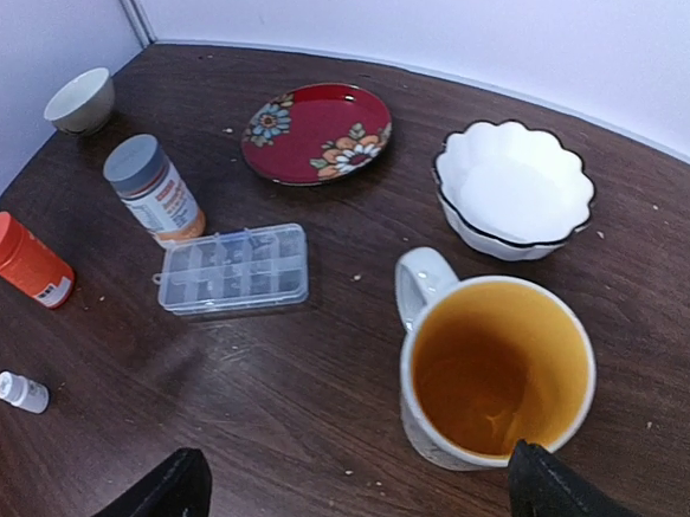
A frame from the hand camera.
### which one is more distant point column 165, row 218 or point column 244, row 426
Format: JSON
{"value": "point column 165, row 218"}

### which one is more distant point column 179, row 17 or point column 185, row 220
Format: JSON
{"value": "point column 179, row 17"}

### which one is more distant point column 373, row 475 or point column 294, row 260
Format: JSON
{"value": "point column 294, row 260"}

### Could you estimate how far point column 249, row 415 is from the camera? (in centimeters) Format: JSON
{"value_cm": 27.5}

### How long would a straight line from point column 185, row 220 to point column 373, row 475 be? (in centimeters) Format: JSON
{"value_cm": 25.7}

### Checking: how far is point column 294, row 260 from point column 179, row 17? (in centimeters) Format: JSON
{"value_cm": 57.7}

